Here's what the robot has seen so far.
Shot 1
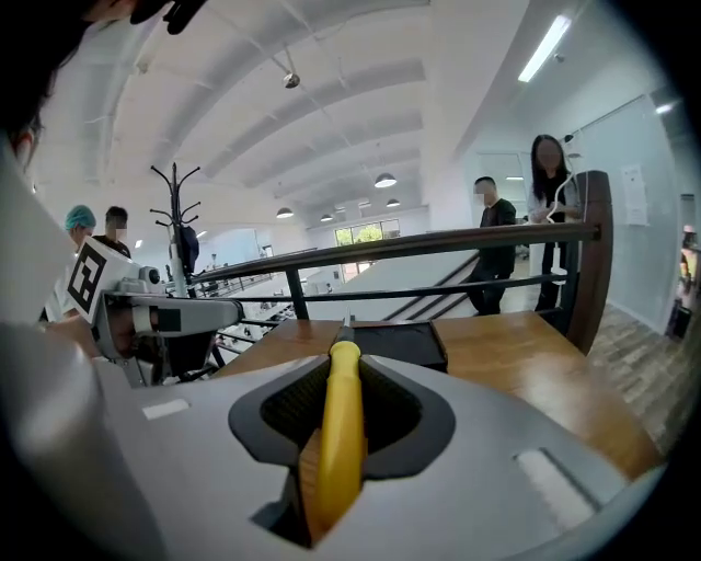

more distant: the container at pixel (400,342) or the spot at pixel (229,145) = spot at pixel (229,145)
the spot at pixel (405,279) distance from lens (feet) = 6.8
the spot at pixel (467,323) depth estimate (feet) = 1.5
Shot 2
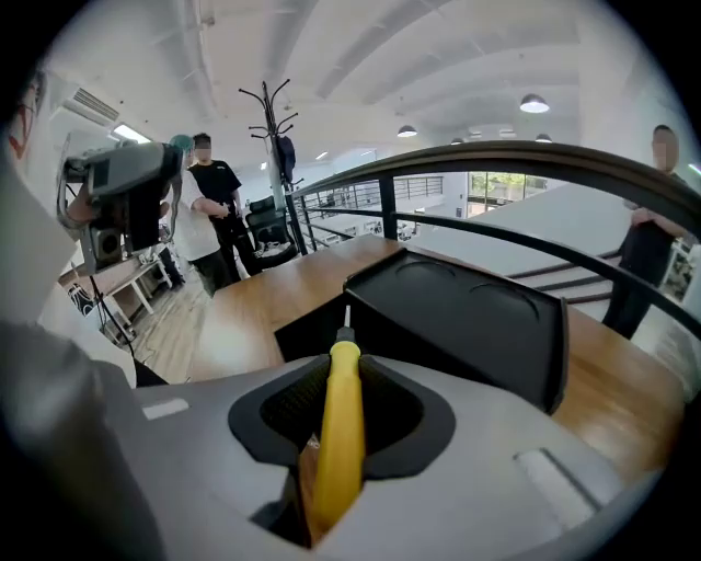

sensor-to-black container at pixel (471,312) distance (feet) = 0.5
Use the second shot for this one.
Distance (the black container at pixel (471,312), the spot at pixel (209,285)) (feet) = 5.4
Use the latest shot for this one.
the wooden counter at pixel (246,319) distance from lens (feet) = 1.0
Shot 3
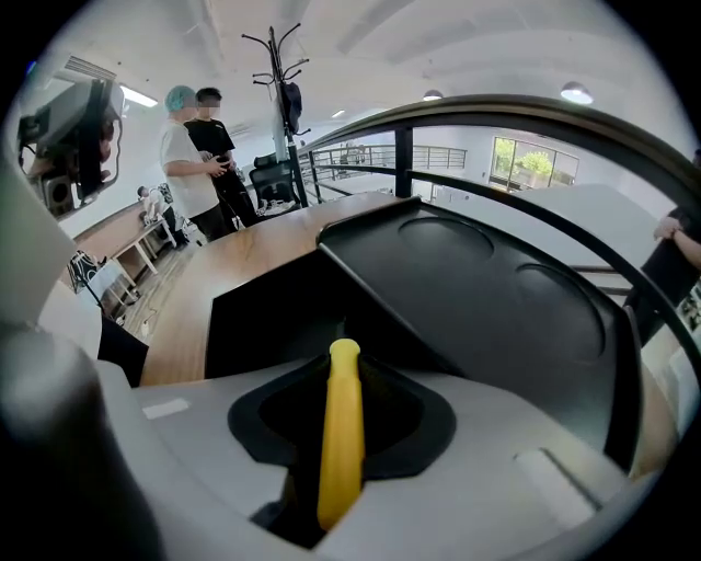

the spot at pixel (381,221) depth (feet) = 0.6
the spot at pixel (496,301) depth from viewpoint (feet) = 0.3
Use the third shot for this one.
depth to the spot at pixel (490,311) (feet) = 0.3
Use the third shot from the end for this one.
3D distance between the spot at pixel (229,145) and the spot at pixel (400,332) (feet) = 14.6
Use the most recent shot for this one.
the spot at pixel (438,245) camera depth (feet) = 0.4
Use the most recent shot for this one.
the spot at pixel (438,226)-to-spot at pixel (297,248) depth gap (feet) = 0.5
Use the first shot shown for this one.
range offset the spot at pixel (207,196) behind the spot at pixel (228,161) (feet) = 1.9
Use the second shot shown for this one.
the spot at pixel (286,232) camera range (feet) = 6.2
